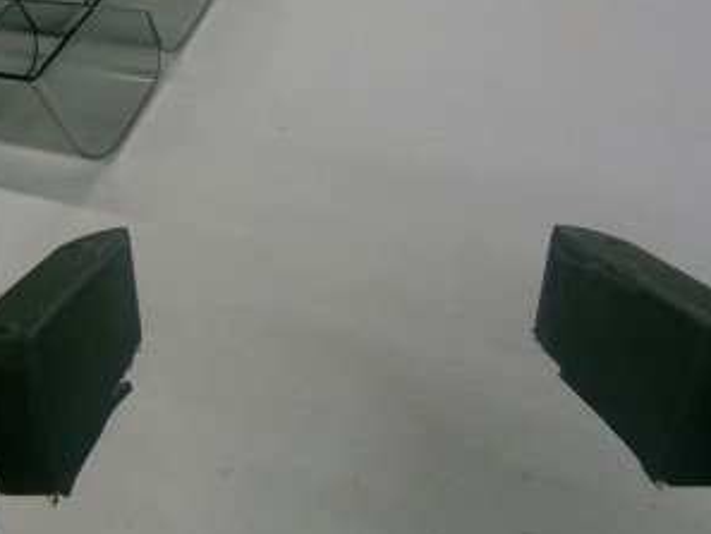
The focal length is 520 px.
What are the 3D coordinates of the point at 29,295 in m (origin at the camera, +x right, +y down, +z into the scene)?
(-0.045, 0.004, 0.067)

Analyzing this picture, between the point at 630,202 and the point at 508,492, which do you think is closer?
the point at 508,492

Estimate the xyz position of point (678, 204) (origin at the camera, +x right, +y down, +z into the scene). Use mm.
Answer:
(100, -20, 173)

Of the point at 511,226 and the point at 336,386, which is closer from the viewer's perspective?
the point at 336,386

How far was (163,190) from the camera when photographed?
0.18 m

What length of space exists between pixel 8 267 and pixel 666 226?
0.690 ft

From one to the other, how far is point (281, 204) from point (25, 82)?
8.4 cm

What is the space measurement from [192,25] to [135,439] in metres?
0.18

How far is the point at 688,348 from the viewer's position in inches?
2.77

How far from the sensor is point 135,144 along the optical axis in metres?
0.19

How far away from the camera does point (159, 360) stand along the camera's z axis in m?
0.15

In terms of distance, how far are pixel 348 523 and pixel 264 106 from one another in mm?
146

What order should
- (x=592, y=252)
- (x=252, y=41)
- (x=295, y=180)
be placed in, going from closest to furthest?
1. (x=592, y=252)
2. (x=295, y=180)
3. (x=252, y=41)

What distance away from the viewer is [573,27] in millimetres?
216

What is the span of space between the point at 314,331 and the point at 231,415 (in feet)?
0.11

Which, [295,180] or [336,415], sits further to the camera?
[295,180]

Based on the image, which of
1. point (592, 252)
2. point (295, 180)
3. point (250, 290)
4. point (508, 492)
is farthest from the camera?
point (295, 180)

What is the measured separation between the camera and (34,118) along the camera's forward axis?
0.16m

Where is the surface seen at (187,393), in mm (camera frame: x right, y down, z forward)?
(-47, 35, 141)

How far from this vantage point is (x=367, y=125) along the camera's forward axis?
19.0cm

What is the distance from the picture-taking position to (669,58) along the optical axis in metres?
0.21

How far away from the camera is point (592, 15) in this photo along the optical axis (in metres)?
0.22

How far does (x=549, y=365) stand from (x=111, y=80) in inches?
6.60
